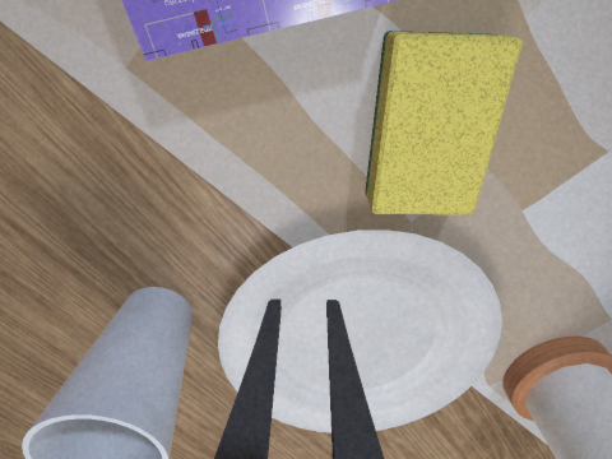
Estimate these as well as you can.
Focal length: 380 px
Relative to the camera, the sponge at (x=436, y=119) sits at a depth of 19 cm.
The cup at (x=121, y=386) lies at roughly 20 cm from the camera.
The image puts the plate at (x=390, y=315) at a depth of 29 cm.
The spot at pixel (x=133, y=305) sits 26 cm from the camera.
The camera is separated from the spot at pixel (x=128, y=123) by 22 cm.
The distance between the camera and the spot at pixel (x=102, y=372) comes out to 20 cm.
